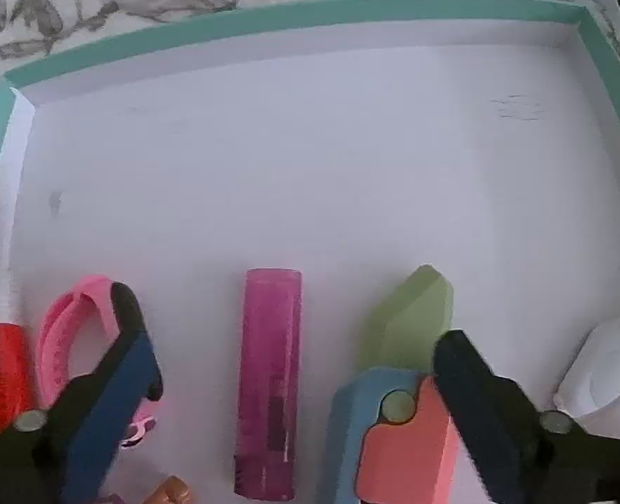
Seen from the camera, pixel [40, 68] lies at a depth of 164 mm.
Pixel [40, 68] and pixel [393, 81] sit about 168 mm from each other.
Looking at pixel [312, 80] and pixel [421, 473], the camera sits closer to pixel [421, 473].
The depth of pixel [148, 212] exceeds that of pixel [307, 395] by 23 mm.
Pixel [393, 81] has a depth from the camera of 174 mm.
